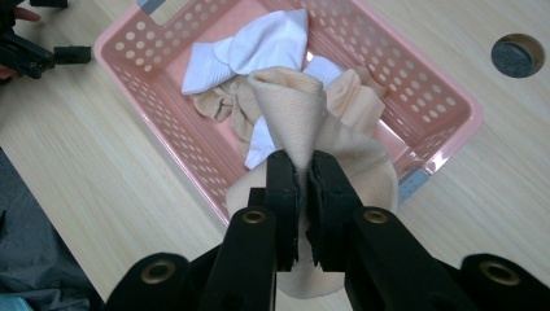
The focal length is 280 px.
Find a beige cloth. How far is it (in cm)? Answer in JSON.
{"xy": [306, 128], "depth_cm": 10.3}
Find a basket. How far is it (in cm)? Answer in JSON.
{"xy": [430, 119], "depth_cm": 26.8}
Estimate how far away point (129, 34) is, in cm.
28.1
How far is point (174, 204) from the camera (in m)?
0.324
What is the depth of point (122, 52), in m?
0.290
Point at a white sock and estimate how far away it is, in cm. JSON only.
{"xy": [209, 73], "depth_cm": 31.4}
